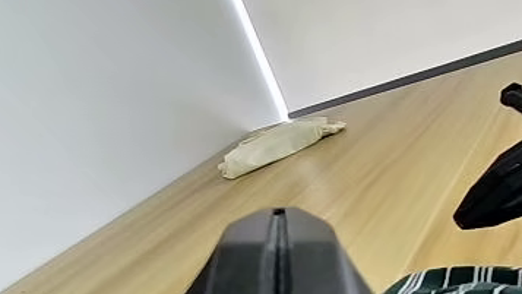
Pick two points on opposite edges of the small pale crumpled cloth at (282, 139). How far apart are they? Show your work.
Actual size ≈ 20.7 cm
Edge pixels: (218, 166), (328, 121)
Size in pixels = √((328 − 218)² + (166 − 121)²) = 119 px
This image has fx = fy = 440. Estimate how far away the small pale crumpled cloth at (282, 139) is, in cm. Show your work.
Distance from the camera = focal length × actual size ÷ size in pixels = 440 × 20.7 ÷ 119 = 76.5 cm
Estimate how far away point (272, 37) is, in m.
1.012
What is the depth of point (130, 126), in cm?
82.3
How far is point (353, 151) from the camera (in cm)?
65.2
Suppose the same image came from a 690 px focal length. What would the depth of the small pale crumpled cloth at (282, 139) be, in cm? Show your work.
Distance from the camera = focal length × actual size ÷ size in pixels = 690 × 20.7 ÷ 119 = 120.0 cm
